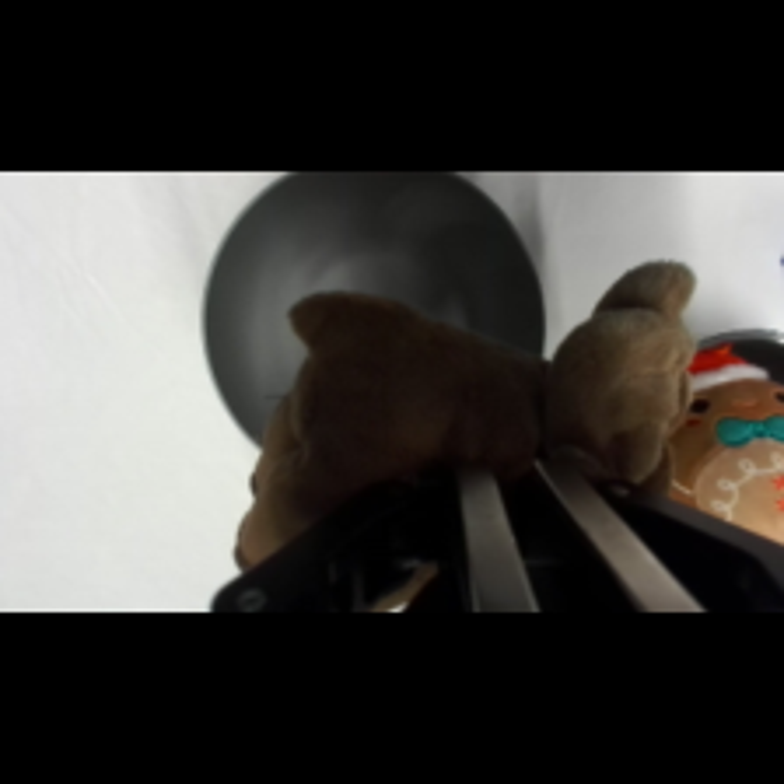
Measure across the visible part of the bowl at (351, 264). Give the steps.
Real span ≈ 16.9 cm
Edge pixels: (206, 328), (517, 232)
Span in the image = √((517 - 206)² + (328 - 232)²) = 325 px
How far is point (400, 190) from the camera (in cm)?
23.6
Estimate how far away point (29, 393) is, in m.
0.28
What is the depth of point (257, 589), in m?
0.08
